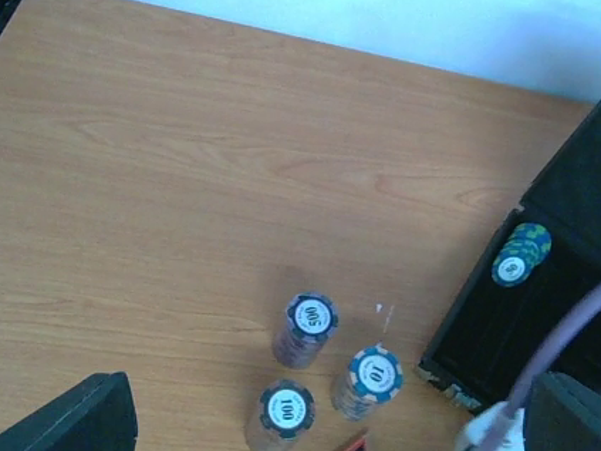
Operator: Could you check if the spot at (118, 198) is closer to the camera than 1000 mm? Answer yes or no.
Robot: Yes.
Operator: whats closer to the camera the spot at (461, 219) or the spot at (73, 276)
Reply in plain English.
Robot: The spot at (73, 276), by the look of it.
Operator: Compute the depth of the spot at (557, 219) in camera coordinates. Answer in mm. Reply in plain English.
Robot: Around 540 mm.
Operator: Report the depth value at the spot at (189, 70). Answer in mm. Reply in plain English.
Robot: I'd estimate 617 mm.
